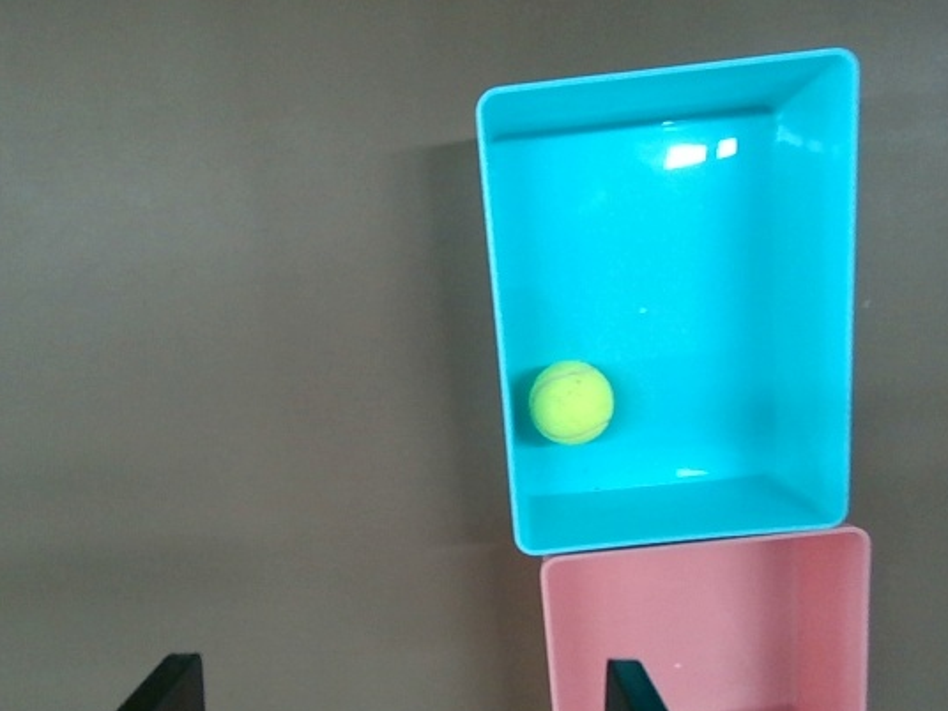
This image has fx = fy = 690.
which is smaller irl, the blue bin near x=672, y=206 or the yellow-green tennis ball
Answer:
yellow-green tennis ball
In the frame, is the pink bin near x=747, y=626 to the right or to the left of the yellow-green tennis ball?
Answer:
right
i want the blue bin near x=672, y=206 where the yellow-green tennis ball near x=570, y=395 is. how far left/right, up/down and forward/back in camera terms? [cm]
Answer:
8.6 to the left, 15.2 down and 2.4 back
